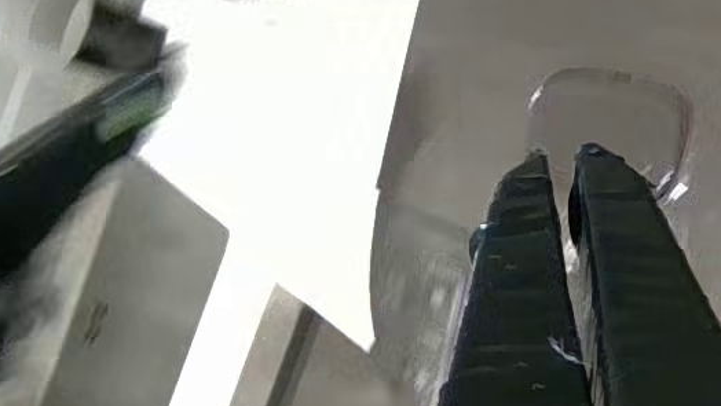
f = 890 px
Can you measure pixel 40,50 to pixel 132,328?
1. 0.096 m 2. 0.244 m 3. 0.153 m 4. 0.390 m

4

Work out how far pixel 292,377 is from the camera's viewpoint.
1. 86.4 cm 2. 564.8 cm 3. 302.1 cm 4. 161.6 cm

1

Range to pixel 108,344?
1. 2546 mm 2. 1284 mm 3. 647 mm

2

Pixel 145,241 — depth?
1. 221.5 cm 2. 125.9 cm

2

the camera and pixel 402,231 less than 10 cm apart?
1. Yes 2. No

2

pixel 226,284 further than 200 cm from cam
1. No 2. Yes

1

